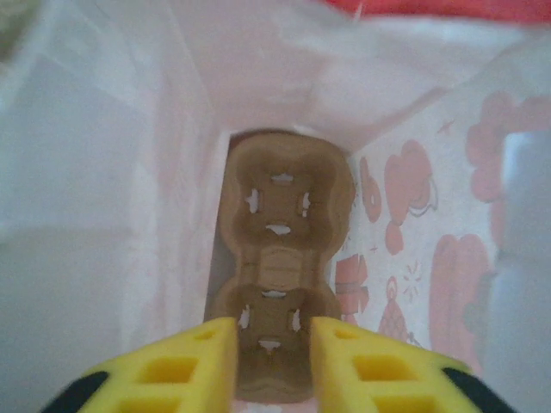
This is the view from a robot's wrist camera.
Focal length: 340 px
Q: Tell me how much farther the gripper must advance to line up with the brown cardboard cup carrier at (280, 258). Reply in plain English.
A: It's 0.158 metres.
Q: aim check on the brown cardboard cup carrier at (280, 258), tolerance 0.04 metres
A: Nope.
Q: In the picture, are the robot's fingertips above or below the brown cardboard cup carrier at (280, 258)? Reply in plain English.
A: The robot's fingertips appear below the brown cardboard cup carrier at (280, 258) in the picture.
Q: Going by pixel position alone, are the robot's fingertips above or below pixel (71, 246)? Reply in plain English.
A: The robot's fingertips appear below pixel (71, 246) in the 2D image.
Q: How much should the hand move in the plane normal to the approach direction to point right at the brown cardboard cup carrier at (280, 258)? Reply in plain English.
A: You'd move 0.007 metres right and 0.084 metres down.
